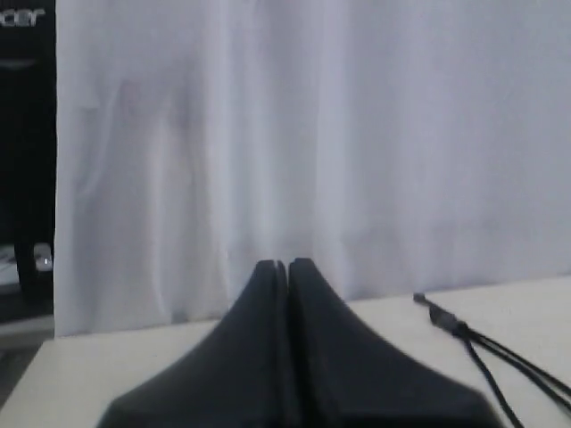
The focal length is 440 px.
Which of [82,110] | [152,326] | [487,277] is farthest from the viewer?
[487,277]

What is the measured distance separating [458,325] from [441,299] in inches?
4.51

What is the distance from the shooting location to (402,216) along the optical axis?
71.7 centimetres

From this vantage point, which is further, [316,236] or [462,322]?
[316,236]

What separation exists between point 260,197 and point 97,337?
31.5cm

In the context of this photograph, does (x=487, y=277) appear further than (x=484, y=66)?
Yes

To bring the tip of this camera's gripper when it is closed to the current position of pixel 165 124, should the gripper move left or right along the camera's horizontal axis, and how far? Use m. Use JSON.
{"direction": "left", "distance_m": 0.168}

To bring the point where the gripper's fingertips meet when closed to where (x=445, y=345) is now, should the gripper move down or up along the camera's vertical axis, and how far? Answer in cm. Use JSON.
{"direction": "down", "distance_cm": 17.0}

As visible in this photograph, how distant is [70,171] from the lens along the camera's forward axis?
2.009 feet

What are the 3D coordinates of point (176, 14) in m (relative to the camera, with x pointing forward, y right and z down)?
(0.593, -0.144, -0.241)

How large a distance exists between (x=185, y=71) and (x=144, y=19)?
0.270 feet

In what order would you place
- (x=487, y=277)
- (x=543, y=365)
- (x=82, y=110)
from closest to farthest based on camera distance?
(x=543, y=365), (x=82, y=110), (x=487, y=277)

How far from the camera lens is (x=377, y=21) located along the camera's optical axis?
647 millimetres

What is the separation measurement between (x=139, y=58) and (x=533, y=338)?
65.4 cm

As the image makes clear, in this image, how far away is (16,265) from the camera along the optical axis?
2.688 feet

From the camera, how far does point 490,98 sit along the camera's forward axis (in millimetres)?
703

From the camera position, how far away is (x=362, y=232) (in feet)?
2.326

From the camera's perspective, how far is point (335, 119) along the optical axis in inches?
26.12

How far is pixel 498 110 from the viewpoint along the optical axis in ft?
2.329

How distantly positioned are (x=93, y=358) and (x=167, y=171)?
0.889ft

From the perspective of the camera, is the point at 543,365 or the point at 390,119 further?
the point at 390,119

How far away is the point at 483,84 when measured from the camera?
696 mm

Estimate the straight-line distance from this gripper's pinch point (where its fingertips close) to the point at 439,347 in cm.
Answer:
54.0

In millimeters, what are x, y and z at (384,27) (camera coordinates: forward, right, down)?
(650, 147, -246)

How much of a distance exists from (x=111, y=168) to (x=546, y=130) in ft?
2.259

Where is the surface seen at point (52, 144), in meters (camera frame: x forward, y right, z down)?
(0.684, -0.357, -0.077)

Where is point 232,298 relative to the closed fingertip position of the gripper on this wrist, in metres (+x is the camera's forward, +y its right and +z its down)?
(0.567, -0.082, 0.131)
